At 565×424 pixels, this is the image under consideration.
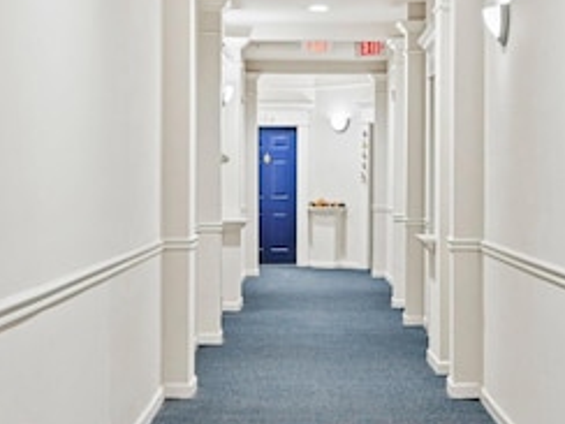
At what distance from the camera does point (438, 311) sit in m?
6.96

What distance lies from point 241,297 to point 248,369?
409cm

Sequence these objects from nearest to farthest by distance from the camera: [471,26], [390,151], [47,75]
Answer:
1. [47,75]
2. [471,26]
3. [390,151]

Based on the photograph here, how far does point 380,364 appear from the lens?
7318 millimetres

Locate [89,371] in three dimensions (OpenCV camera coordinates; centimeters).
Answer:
(-68, 56, 400)

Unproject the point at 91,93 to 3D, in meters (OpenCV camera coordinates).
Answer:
(-0.66, -0.41, 3.94)

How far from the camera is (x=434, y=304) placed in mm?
7280

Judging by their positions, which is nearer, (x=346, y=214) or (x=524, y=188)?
(x=524, y=188)

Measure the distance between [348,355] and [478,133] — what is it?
7.38 feet

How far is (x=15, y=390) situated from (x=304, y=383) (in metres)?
3.82

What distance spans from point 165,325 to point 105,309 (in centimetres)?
188

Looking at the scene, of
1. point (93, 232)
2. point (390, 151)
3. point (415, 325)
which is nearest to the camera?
point (93, 232)

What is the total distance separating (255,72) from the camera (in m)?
12.9

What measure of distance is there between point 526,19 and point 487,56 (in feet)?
3.38

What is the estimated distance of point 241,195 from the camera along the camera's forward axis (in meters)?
12.2

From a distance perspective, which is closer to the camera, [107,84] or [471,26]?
[107,84]

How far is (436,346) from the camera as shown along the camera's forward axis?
7.10m

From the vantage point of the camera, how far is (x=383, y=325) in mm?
9281

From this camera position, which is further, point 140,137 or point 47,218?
point 140,137

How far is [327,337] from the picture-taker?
8600mm

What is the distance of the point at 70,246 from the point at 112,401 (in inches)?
42.1

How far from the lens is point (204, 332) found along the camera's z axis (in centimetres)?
819

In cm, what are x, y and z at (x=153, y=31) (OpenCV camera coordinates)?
(-63, -89, 561)
